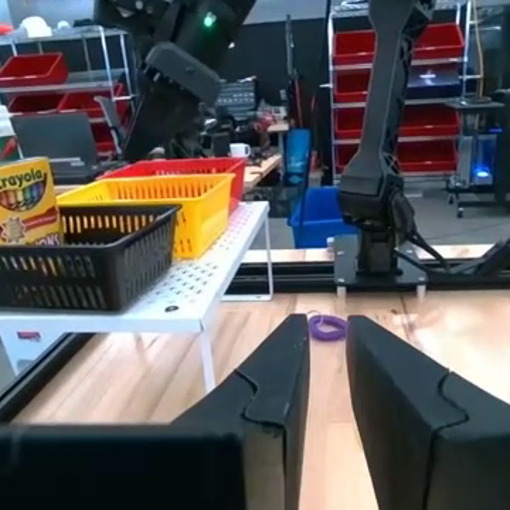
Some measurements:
Advance the TCP 120 millimeters along its approach direction: would it remain short of the yellow-and-green crayon box at (2, 196)? Write 1 for yes and 0 for no. 1
Along the gripper's pointing direction, how far is the fingertip plane from the yellow bin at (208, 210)? about 300 millimeters
Looking at the image, is the yellow-and-green crayon box at (2, 196) situated on the gripper's left or right? left
How far to the side of the end effector does the yellow bin lie? 80 millimeters to the left
